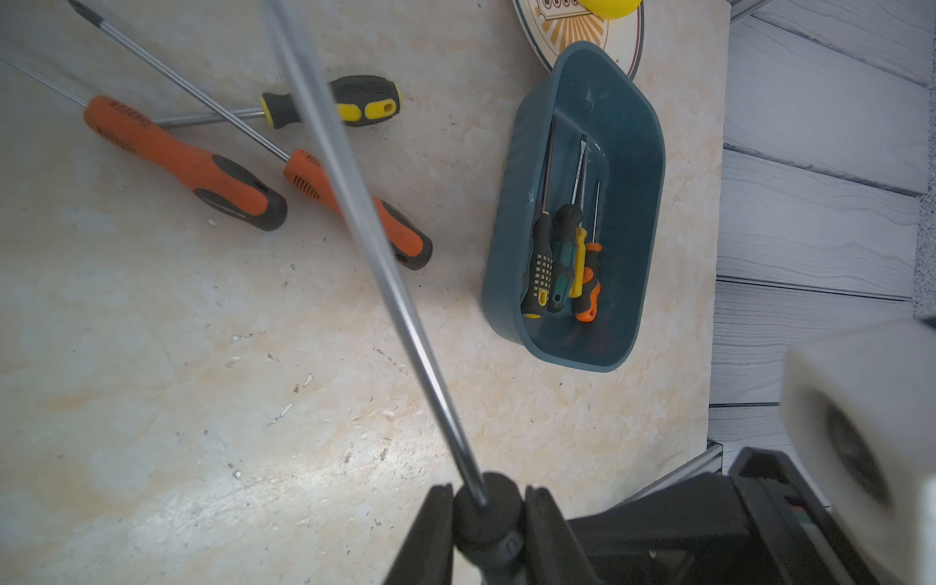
Query: If the arm drove the camera straight at either of the black grip at (491, 519) or the black-and-yellow-handled screwdriver at (349, 99) at the same speed, which would leave more time to stop before impact?
Result: The black-and-yellow-handled screwdriver
Query: Looking from the camera, where would a wedge on the black grip at (491, 519) stop it from drifting sideways into the black-and-yellow-handled screwdriver at (349, 99), left or right?
Result: Left
Query: Suppose a pointer is wrongly resting on the black-and-yellow-handled screwdriver at (349, 99) instead of the black grip at (491, 519). To fix it, should it slide left or right in the picture?
Result: Right
Query: To get the black-and-yellow-handled screwdriver at (349, 99) sharp after focusing on the black grip at (491, 519), would the focus have to move closer in?
Result: No
